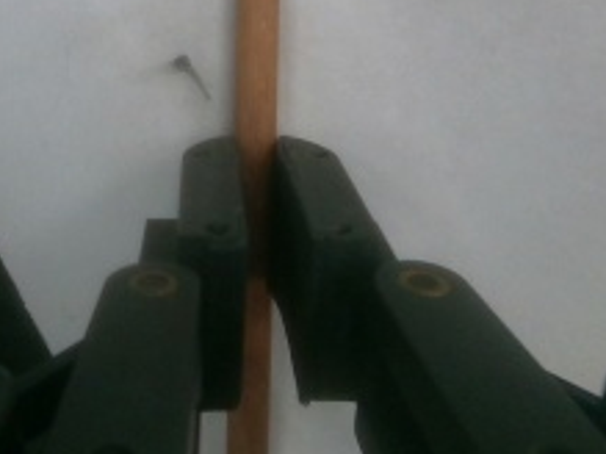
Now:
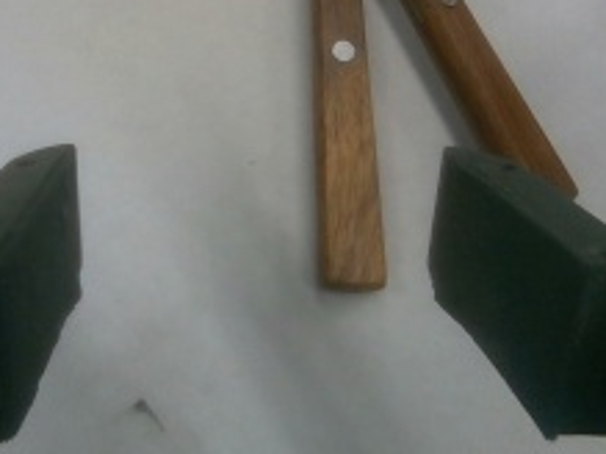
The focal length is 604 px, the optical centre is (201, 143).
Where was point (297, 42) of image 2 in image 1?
out of view
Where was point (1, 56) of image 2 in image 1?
out of view
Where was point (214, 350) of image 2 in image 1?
[296, 2]
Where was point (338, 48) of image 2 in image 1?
out of view
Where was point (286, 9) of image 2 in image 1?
out of view
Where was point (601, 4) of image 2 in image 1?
out of view
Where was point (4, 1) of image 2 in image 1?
out of view
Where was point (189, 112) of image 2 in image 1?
out of view
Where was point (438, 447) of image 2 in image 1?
[562, 169]
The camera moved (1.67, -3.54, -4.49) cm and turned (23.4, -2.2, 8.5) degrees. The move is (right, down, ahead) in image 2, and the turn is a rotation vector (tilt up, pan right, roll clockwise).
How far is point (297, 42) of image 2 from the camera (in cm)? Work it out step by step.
In image 1: out of view, so can't triangulate
Depth by eye ≈ 17.2 cm
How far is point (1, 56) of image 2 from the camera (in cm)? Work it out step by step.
In image 1: out of view, so can't triangulate
Depth by eye ≈ 17.3 cm
